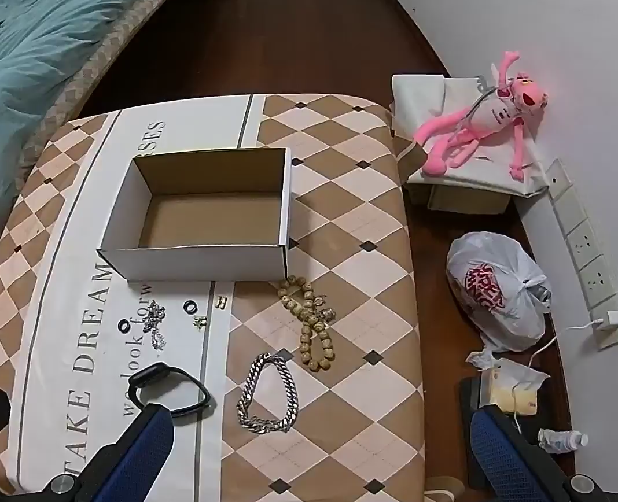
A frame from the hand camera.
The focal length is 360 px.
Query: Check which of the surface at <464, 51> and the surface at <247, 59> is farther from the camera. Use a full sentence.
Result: Of the pair the surface at <464, 51> and the surface at <247, 59>, the one farther out is the surface at <247, 59>.
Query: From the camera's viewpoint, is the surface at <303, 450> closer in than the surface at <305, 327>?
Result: yes
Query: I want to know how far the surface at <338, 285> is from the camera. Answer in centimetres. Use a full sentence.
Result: The camera is separated from the surface at <338, 285> by 35.7cm.
